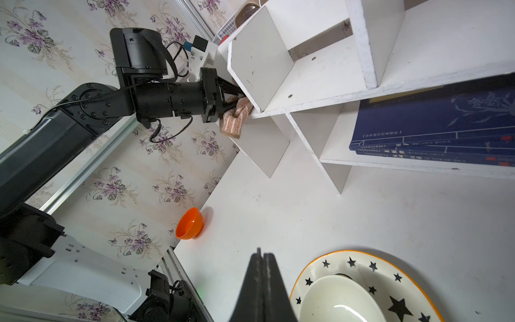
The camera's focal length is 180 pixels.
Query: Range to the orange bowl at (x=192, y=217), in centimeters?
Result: roughly 69 centimeters
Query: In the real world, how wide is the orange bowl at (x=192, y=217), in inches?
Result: roughly 5 inches
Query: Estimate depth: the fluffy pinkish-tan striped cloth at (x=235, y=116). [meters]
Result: roughly 0.36 meters
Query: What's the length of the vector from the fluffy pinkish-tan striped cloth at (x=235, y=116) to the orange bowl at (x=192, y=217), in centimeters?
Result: roughly 49 centimeters
